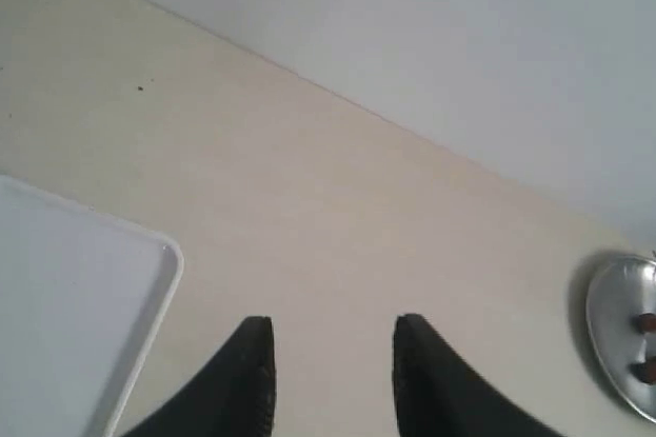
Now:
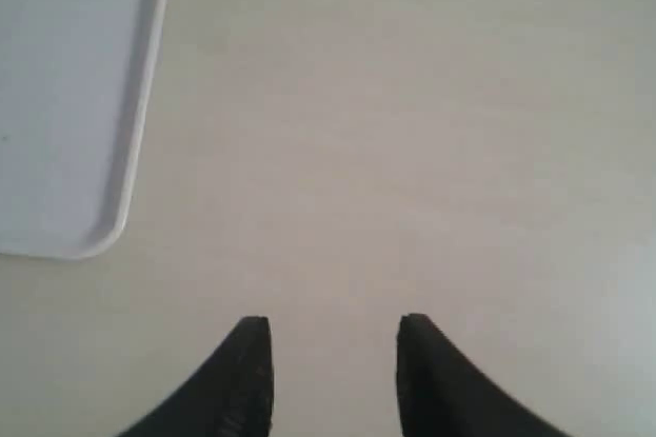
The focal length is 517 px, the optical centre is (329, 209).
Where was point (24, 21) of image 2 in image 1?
[35, 315]
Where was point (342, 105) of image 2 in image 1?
out of view
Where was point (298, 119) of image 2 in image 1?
out of view
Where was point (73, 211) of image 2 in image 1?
out of view
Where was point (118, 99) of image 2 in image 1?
[96, 403]
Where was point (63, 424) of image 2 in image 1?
out of view
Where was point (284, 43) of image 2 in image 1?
hidden
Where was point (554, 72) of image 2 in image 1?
hidden
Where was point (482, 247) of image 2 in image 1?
out of view
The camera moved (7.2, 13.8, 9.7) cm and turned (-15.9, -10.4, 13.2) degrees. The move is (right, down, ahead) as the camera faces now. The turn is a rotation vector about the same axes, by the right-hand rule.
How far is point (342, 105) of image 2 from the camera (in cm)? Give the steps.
Match in image 1: out of view, so can't triangulate
Depth ≈ 39.0 cm
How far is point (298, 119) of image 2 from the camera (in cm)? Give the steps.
Match in image 1: out of view, so can't triangulate
Depth ≈ 38.4 cm
